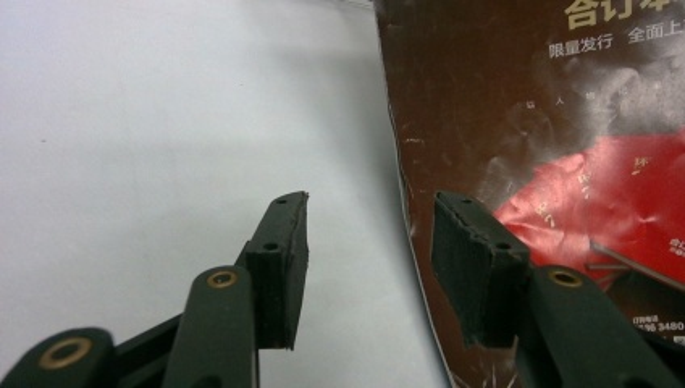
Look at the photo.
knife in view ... no
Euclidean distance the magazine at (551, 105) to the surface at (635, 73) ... 27 millimetres
